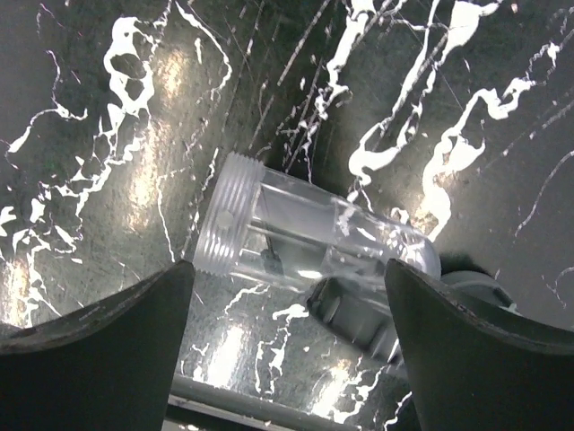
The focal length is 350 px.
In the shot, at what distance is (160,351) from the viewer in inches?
4.39

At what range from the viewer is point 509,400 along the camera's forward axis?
0.209 feet

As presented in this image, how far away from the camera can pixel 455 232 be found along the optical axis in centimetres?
19.6

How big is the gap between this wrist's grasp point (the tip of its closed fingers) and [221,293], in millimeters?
80

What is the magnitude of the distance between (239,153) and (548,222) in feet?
0.569

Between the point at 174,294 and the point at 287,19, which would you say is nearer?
the point at 174,294

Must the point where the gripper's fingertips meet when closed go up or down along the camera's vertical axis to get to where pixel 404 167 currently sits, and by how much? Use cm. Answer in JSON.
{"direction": "up", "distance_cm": 4.7}

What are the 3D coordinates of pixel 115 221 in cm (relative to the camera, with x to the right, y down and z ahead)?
(-9.9, 0.1, 19.8)

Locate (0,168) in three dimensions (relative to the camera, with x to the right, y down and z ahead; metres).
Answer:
(-0.157, -0.028, 0.188)

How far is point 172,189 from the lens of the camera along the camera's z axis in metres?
0.191

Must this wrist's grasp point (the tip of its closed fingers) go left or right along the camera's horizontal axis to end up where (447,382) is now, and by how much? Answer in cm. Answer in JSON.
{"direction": "right", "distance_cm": 4.1}

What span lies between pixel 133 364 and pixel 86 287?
0.484 ft

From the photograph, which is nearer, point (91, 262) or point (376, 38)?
point (376, 38)

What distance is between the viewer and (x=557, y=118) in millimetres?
174

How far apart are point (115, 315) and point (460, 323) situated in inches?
3.26

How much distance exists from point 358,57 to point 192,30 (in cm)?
7.9

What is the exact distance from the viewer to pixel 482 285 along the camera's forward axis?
0.671ft

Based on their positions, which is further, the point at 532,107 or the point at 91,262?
the point at 91,262

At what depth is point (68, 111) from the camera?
0.177 meters

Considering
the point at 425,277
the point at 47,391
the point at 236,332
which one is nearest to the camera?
the point at 47,391

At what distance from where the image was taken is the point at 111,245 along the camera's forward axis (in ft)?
0.669

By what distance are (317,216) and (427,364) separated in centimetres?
8.3

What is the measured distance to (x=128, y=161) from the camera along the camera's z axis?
0.186 m

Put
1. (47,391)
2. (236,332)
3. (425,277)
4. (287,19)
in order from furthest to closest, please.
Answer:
(236,332) → (287,19) → (425,277) → (47,391)

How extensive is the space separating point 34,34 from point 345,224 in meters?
0.173

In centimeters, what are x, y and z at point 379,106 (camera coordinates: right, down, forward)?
(4.4, -5.6, 17.3)

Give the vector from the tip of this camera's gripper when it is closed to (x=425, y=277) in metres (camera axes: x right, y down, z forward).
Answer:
(0.047, 0.000, -0.033)
